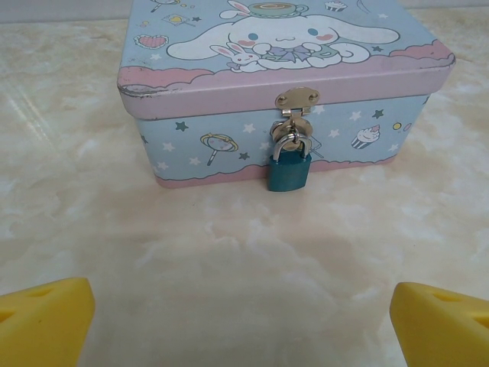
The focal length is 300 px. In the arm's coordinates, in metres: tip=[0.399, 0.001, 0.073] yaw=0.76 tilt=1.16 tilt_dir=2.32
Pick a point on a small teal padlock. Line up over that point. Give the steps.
Small teal padlock: pixel (289, 166)
Going straight down, the gripper lands at: (239, 343)
Error right in the picture ≈ 0.028 m
Error up in the picture ≈ 0.091 m
Picture right, in the arm's axes = (cos(yaw), sin(yaw)) = (cos(0.76), sin(0.76)) = (0.725, 0.689)
Picture up, in the arm's axes = (-sin(yaw), cos(yaw)) = (-0.689, 0.725)
Move = error right · picture right + error up · picture up = 0.028 · (0.725, 0.689) + 0.091 · (-0.689, 0.725) = (-0.042, 0.085) m
New position = tip + move = (0.399, 0.001) + (-0.042, 0.085) = (0.357, 0.086) m
Length of the move = √((-0.042)² + 0.085²) = 0.095 m
Lined up to begin with (within 0.02 m)? 0.095 ≥ 0.02, so no
